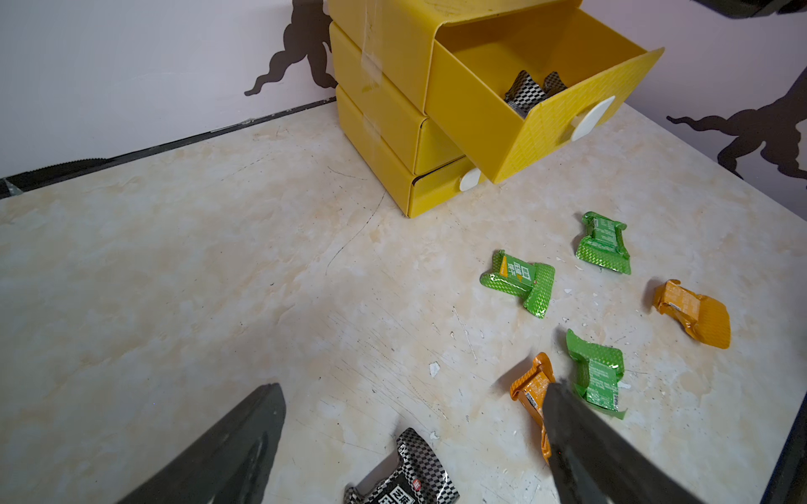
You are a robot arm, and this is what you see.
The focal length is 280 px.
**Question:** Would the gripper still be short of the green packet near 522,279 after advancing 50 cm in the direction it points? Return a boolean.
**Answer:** False

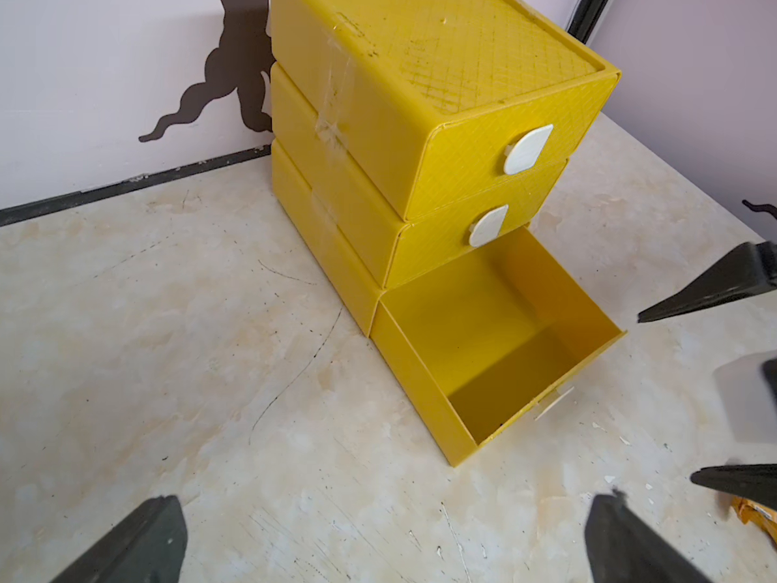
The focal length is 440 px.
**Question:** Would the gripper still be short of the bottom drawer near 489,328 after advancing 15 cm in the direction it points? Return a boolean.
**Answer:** True

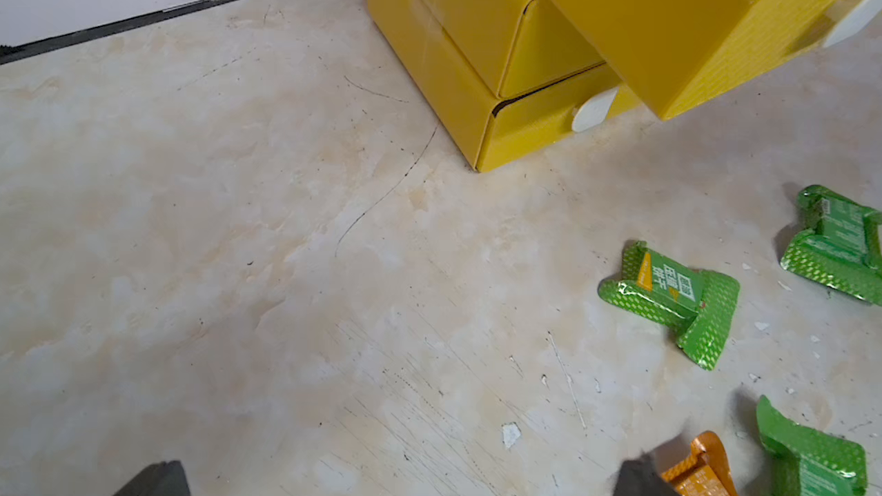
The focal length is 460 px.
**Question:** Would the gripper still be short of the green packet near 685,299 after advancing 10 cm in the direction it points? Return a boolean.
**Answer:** True

